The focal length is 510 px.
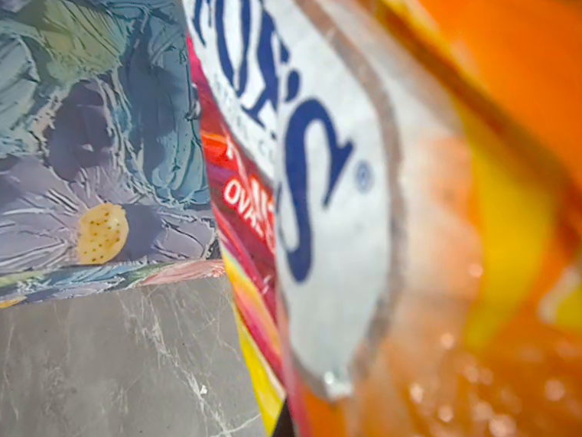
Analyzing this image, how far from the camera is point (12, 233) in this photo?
0.204m

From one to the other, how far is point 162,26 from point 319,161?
18.7 centimetres

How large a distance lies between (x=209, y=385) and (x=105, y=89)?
0.261 metres

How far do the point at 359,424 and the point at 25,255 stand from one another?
0.179m

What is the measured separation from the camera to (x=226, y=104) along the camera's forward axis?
10.0cm

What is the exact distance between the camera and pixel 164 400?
457mm

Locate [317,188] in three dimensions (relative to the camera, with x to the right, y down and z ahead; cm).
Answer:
(0.4, -0.4, 7.3)

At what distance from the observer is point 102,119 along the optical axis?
0.212 metres

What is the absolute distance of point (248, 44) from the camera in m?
0.088

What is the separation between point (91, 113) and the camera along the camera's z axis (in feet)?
0.682

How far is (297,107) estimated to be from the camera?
76mm

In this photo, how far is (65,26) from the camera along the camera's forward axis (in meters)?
0.197

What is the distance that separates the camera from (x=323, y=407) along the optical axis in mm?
73

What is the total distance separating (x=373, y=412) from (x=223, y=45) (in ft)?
0.210

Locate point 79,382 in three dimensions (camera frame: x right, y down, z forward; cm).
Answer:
(-19.3, 13.5, 54.7)

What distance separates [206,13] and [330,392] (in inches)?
2.75

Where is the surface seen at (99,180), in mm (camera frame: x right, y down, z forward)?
(-75, -16, 218)

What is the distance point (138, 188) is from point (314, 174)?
173mm
